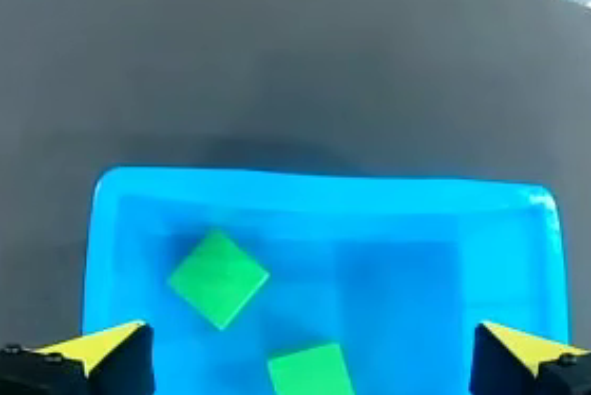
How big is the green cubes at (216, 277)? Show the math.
True size ≈ 3.0 cm
Endpoints: (191, 252), (245, 306)
Size in the image = √((245 − 191)² + (306 − 252)²) = 76 px
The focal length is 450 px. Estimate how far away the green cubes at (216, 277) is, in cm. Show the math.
Depth = focal length × true size ÷ size in the image = 450 × 3.0 ÷ 76 = 17.8 cm
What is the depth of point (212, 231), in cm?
18.9
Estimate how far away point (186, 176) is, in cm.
13.5
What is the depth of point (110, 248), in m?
0.125
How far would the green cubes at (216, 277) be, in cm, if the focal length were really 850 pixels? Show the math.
Depth = focal length × true size ÷ size in the image = 850 × 3.0 ÷ 76 = 33.6 cm
